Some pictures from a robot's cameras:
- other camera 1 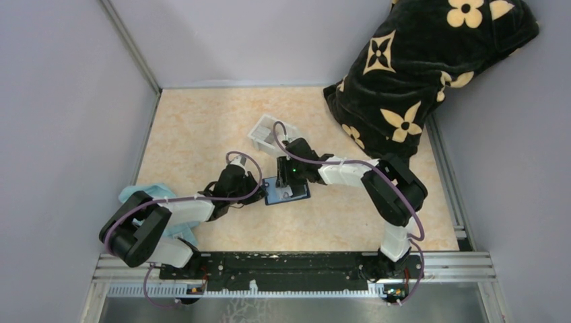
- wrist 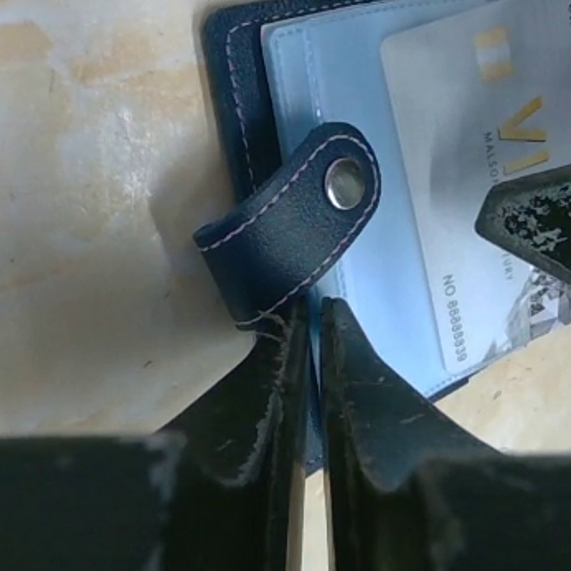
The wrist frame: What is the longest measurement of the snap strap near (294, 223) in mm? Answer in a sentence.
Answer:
I'd guess 38 mm.
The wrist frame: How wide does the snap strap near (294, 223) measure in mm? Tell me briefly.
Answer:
20 mm wide.
